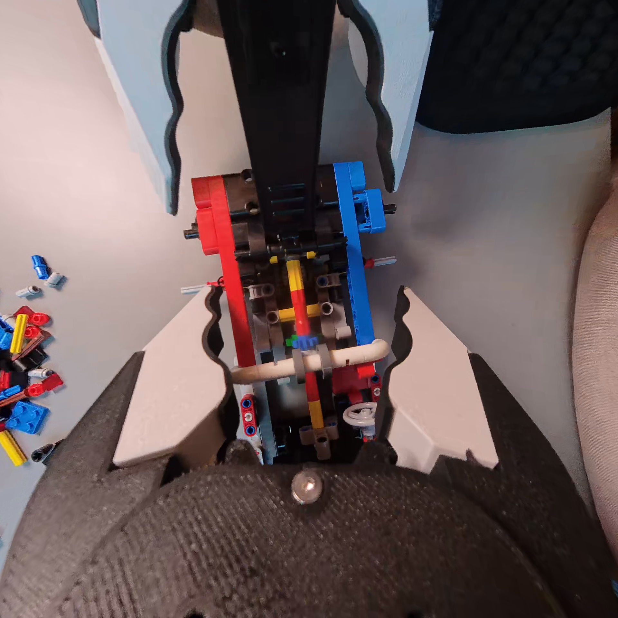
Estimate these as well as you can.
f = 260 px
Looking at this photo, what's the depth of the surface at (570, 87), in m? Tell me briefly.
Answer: Along the camera's viewing axis, the surface at (570, 87) is 0.179 m out.
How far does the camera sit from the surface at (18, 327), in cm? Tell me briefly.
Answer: The surface at (18, 327) sits 15.6 cm from the camera.
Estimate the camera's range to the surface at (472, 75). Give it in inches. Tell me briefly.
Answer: From the viewpoint of this photo, the surface at (472, 75) is 6.8 in away.
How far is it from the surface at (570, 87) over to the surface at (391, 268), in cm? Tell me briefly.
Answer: The estimated distance from the surface at (391, 268) to the surface at (570, 87) is 17.4 cm.
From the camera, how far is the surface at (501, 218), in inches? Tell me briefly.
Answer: The surface at (501, 218) appears at a camera distance of 7.6 in.
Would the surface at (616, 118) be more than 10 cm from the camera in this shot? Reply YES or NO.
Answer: YES.
